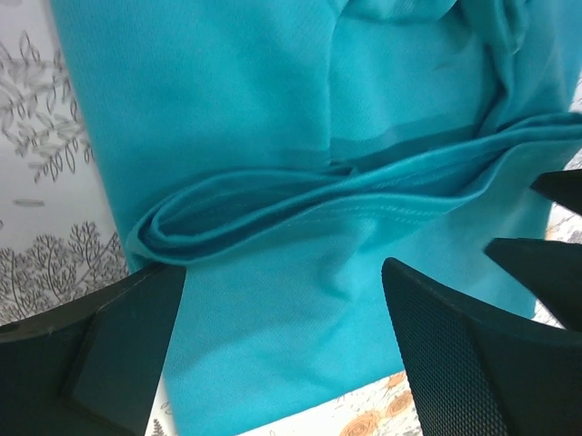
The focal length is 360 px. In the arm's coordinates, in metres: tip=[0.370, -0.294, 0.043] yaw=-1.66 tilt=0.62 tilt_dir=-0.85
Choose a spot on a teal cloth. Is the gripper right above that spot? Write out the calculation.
Teal cloth: pixel (285, 144)
Spot straight below the gripper: (267, 249)
Error right in the picture ≈ 0.010 m
Error up in the picture ≈ 0.046 m
Picture right, in the arm's axes = (cos(yaw), sin(yaw)) = (cos(-1.66), sin(-1.66)) = (-0.089, -0.996)
Picture up, in the arm's axes = (-sin(yaw), cos(yaw)) = (0.996, -0.089)
Move = error right * picture right + error up * picture up = 0.010 * (-0.089, -0.996) + 0.046 * (0.996, -0.089) = (0.045, -0.014) m
Goal = tip + move = (0.370, -0.294) + (0.045, -0.014) = (0.415, -0.308) m
Distance to move = sqrt(0.045^2 + (-0.014)^2) = 0.047 m
Lined up (within 0.02 m)? 0.047 >= 0.02, so no
